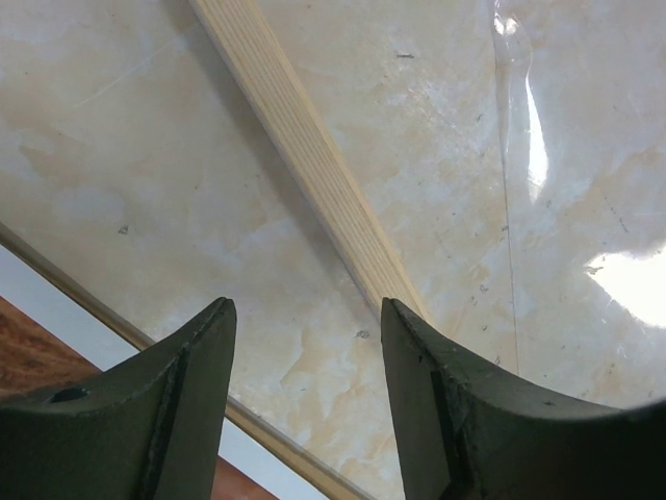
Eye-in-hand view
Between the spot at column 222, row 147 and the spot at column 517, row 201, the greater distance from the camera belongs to the spot at column 517, row 201.
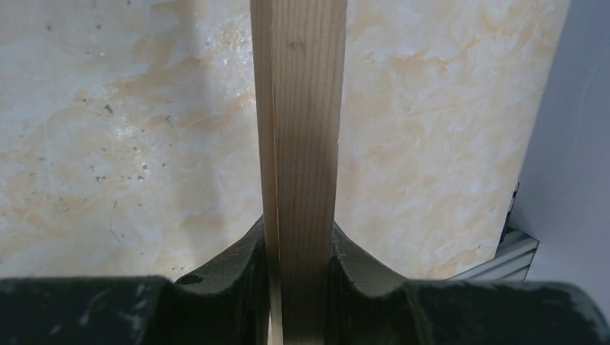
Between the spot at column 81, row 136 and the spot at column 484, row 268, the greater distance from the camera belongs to the spot at column 484, row 268.
